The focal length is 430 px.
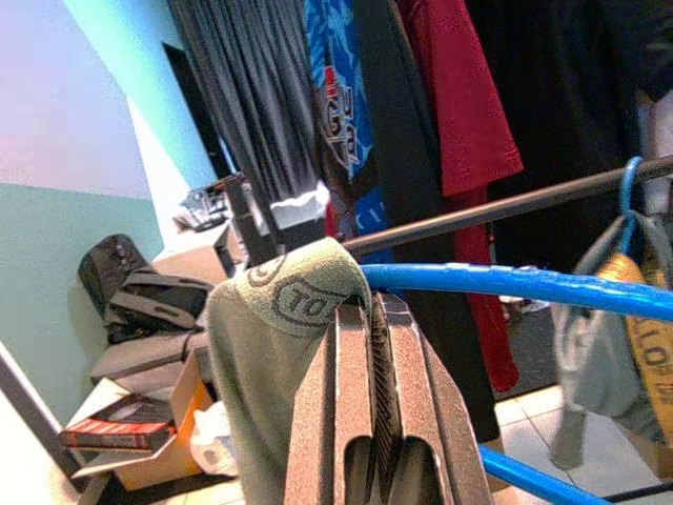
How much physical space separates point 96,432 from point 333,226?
3.384ft

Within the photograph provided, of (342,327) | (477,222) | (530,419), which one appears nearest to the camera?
(342,327)

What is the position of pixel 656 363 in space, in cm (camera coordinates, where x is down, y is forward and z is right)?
(10.7, 40.5, 30.4)

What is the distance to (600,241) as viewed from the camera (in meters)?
0.43

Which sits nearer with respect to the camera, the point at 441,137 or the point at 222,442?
the point at 441,137

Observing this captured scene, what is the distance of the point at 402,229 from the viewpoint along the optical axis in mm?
396

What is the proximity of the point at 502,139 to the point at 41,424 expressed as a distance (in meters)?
1.47

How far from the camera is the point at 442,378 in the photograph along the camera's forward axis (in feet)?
0.26

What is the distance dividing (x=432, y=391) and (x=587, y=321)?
0.40 metres

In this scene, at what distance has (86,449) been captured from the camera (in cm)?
122.0

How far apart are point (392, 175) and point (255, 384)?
0.37m

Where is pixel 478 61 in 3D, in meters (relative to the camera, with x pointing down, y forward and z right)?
(-0.188, 0.419, 0.138)

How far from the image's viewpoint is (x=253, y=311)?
0.383 feet

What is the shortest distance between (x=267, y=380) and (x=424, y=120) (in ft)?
1.27

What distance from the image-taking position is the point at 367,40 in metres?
0.44

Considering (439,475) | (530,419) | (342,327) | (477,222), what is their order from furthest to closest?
(530,419) > (477,222) > (342,327) > (439,475)

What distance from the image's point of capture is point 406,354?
0.267 ft

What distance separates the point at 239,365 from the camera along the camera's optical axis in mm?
125

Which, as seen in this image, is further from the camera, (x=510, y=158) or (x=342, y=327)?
(x=510, y=158)

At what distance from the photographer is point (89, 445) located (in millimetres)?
1219

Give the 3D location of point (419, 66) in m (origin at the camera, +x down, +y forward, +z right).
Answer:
(-0.195, 0.448, 0.084)

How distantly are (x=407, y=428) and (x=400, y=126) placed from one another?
16.40 inches
